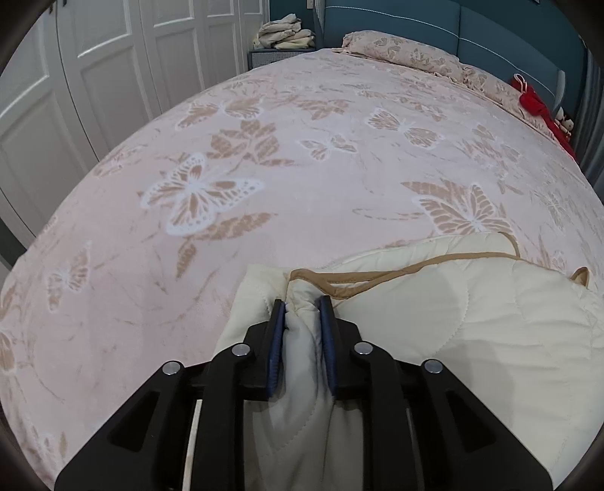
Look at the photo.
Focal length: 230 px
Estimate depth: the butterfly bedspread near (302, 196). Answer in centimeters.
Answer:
19.4 centimeters
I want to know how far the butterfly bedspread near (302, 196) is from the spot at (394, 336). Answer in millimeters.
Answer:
132 millimeters
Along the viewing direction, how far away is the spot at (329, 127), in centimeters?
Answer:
28.0 centimeters
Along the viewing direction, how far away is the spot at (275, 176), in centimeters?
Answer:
20.9 centimeters
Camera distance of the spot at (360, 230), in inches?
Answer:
6.9 inches
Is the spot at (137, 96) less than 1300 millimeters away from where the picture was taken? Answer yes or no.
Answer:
Yes
